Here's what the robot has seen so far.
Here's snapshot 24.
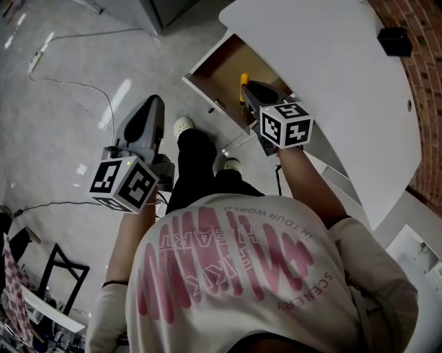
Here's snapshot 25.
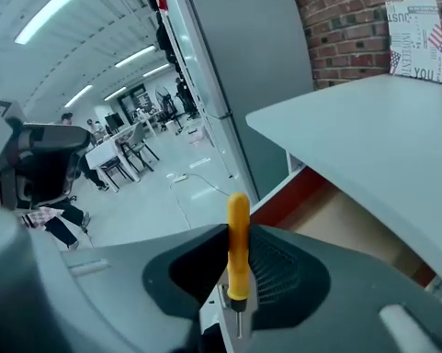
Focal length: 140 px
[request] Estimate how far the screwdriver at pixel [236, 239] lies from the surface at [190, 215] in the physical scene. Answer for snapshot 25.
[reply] Around 115.1 centimeters, point to point.
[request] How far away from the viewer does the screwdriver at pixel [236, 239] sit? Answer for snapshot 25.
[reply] About 10.6 centimeters from the camera.
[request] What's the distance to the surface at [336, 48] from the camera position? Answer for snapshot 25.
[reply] I'd estimate 32.5 centimeters.
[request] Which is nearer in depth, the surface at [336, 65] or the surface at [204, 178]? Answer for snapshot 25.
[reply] The surface at [336, 65] is nearer the lens.
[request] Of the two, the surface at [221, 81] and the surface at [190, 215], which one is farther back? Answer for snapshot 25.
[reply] The surface at [190, 215] sits farther back.
